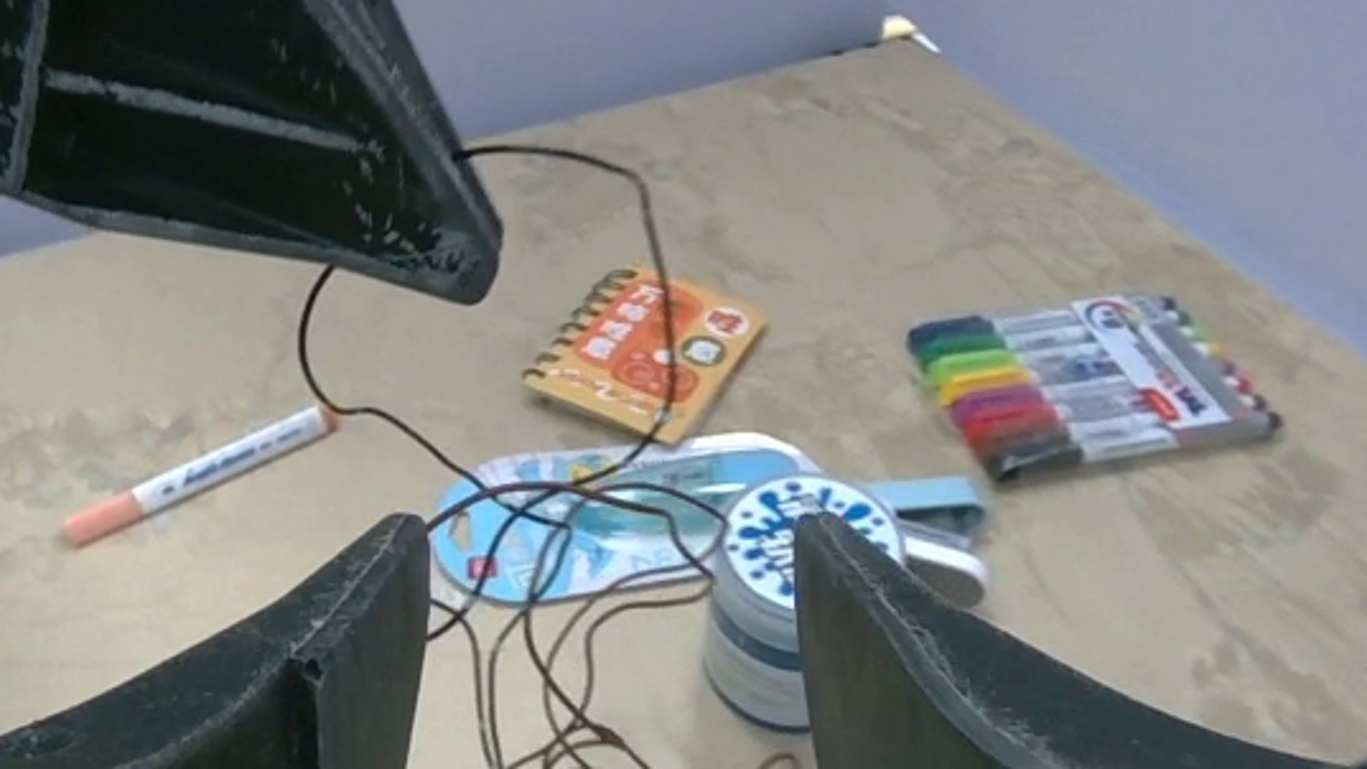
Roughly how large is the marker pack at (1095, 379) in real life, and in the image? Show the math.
True span ≈ 13.9 cm
Opposite edges: (939, 407), (1220, 358)
Span in pixels = √((1220 - 939)² + (407 - 358)²) = 285 px
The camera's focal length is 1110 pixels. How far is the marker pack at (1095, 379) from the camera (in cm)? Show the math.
Depth = focal length · true span / span in pixels = 1110 · 13.9 / 285 = 54.1 cm
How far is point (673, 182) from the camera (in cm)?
65.2
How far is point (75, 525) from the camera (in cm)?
45.9
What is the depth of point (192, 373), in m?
0.539
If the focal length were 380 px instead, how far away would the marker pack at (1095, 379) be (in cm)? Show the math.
Depth = focal length · true span / span in pixels = 380 · 13.9 / 285 = 18.5 cm
